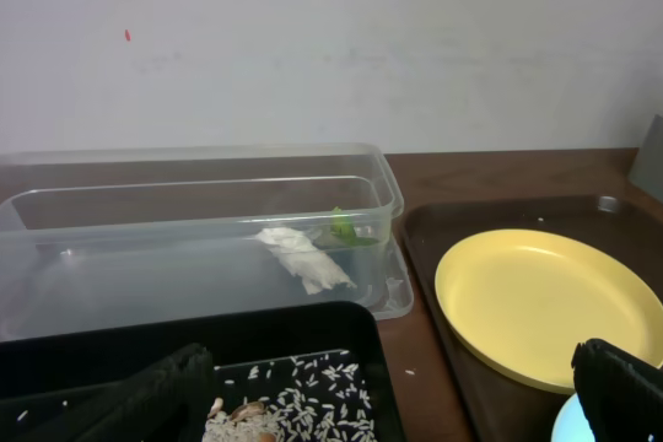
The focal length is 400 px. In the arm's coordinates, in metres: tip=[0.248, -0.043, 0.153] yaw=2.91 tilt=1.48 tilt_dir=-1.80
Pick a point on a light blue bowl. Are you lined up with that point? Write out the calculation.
Light blue bowl: pixel (567, 425)
Where the gripper would land if it went straight down: below the picture
Offset right in the picture ~ 0.100 m
Offset up in the picture ~ 0.059 m
Picture right, in the arm's axes = (cos(yaw), sin(yaw)) = (cos(2.91), sin(2.91)) = (-0.973, 0.230)
Picture up, in the arm's axes = (-sin(yaw), cos(yaw)) = (-0.230, -0.973)
Move = offset right * picture right + offset up * picture up = 0.100 * (-0.973, 0.230) + 0.059 * (-0.230, -0.973) = (-0.111, -0.034) m
Goal = tip + move = (0.248, -0.043) + (-0.111, -0.034) = (0.137, -0.077) m
Distance to move = sqrt((-0.111)**2 + (-0.034)**2) = 0.116 m
Lined up (within 0.02 m)? 0.116 >= 0.02, so no
